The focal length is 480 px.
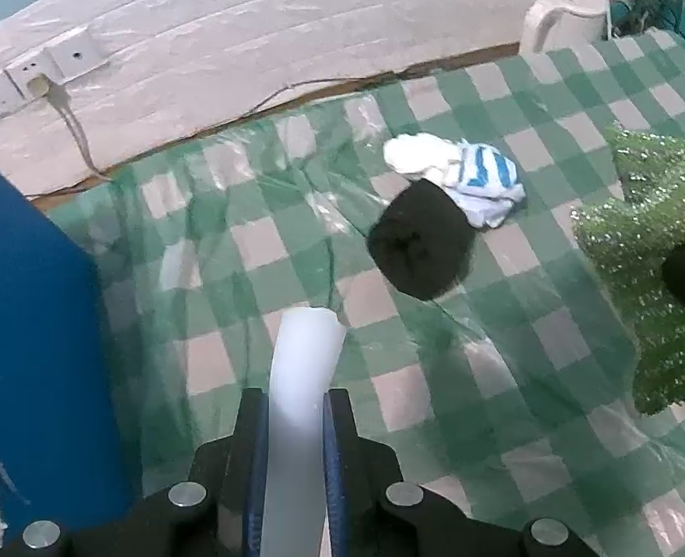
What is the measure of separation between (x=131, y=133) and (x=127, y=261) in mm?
616

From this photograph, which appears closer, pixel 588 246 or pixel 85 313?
pixel 588 246

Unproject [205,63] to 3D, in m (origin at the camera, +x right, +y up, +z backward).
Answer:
(-0.226, 0.369, -0.732)

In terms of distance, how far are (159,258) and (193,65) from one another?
0.57 metres

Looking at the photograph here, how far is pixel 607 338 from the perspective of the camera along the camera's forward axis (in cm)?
26.8

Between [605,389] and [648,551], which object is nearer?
[648,551]

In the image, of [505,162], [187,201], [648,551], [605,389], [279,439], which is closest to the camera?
[279,439]

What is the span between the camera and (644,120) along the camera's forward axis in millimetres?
341

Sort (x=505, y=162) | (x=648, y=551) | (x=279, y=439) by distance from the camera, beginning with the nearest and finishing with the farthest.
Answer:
(x=279, y=439), (x=648, y=551), (x=505, y=162)

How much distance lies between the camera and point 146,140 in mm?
826

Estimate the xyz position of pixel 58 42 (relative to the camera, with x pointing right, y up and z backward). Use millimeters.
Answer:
(-439, 380, -590)

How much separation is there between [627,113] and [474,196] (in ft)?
0.65

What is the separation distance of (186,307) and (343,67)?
2.266 ft

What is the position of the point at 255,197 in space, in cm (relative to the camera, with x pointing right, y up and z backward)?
(-6.0, 5.6, -32.5)

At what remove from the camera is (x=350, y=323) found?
28.5 cm

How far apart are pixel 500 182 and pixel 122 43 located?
2.156 feet

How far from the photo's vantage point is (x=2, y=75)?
588 millimetres

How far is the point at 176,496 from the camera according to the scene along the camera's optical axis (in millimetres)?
74

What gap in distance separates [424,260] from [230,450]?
0.20m

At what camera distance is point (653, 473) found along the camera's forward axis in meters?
0.21

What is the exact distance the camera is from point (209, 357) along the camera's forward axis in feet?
0.88

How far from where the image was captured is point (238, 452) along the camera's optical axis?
0.295ft

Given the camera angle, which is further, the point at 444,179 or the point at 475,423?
the point at 444,179
